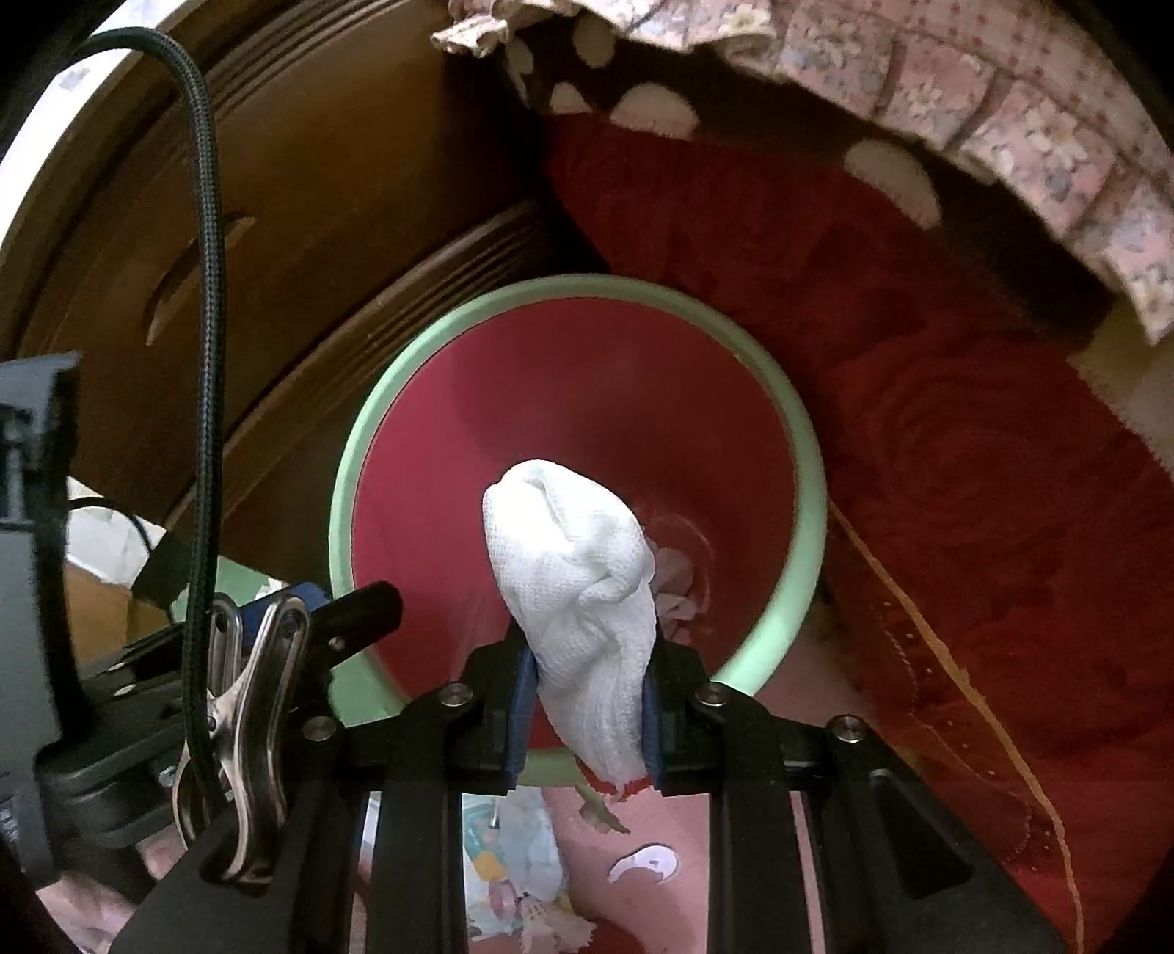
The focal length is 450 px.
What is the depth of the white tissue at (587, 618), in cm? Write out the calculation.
Physical size: about 3.0 cm
Endpoints: (528, 641), (652, 595)
Size in pixels = sqrt((652 - 528)^2 + (641 - 595)^2) = 132 px
Depth = focal length * physical size / size in pixels = 450 * 3.0 / 132 = 10.2 cm
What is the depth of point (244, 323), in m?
0.177
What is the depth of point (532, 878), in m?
0.285
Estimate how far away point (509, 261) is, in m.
0.237
